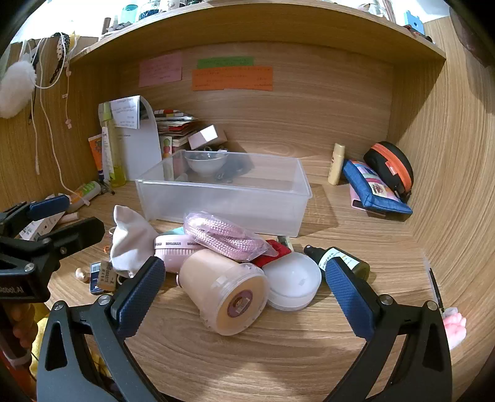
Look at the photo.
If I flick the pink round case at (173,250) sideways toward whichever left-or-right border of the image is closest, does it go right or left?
Left.
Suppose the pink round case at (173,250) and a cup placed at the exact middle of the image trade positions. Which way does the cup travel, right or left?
Left.
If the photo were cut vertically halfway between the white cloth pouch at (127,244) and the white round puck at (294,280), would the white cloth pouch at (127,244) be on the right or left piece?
Left.
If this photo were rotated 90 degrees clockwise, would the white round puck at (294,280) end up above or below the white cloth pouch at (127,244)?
Below.
